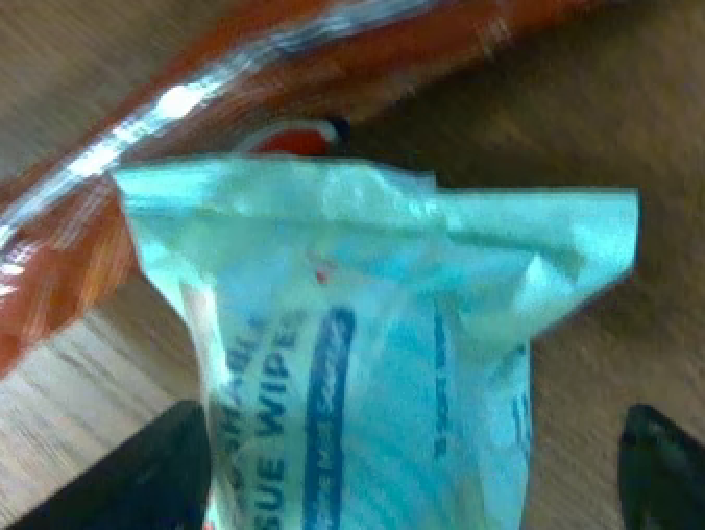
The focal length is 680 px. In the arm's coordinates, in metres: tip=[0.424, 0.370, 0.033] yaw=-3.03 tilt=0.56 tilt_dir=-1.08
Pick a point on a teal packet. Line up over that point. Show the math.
Teal packet: at (363, 286)
Going straight down, the gripper lands at: (409, 438)
Error right in the image ≈ -0.006 m
Error up in the image ≈ 0.021 m
Image right, in the arm's axes = (cos(yaw), sin(yaw)) = (cos(-3.03), sin(-3.03)) = (-0.994, -0.111)
Image up, in the arm's axes = (-sin(yaw), cos(yaw)) = (0.111, -0.994)
Move = error right * image right + error up * image up = -0.006 * (-0.994, -0.111) + 0.021 * (0.111, -0.994) = (0.008, -0.020) m
Target = tip + move = (0.424, 0.370) + (0.008, -0.020) = (0.432, 0.350) m
Length of the move = sqrt(0.008^2 + (-0.020)^2) = 0.022 m
Lined up already (within 0.02 m)? 0.022 >= 0.02, so no
